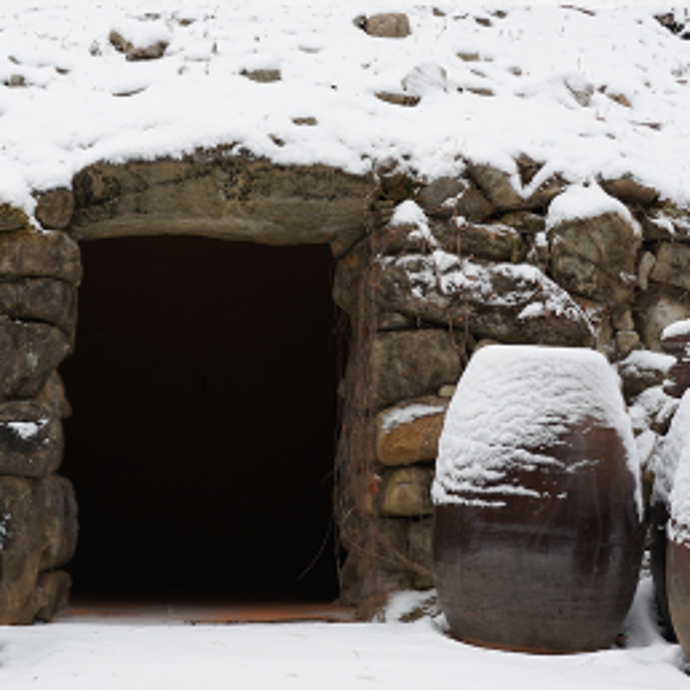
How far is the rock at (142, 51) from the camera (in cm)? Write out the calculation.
Edges: (108, 39), (166, 50)
Physical span ~ 28.0 cm
Apparent span = sqrt((166 - 108)**2 + (50 - 39)**2) = 59 px
Focal length ~ 980 px
Depth = focal length * physical span / apparent span = 980 * 28.0 / 59 = 465.1 cm
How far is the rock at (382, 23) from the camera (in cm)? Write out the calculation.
Edges: (359, 25), (410, 25)
Physical span ~ 25.8 cm
Apparent span = 410 - 359 = 51 px
Depth = focal length * physical span / apparent span = 980 * 25.8 / 51 = 495.8 cm
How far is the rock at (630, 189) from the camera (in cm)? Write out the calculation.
Edges: (606, 179), (653, 204)
Physical span ~ 21.7 cm
Apparent span = sqrt((653 - 606)**2 + (204 - 179)**2) = 53 px
Depth = focal length * physical span / apparent span = 980 * 21.7 / 53 = 401.2 cm
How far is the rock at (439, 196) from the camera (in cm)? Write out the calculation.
Edges: (417, 196), (463, 196)
Physical span ~ 18.3 cm
Apparent span = 463 - 417 = 46 px
Depth = focal length * physical span / apparent span = 980 * 18.3 / 46 = 389.9 cm
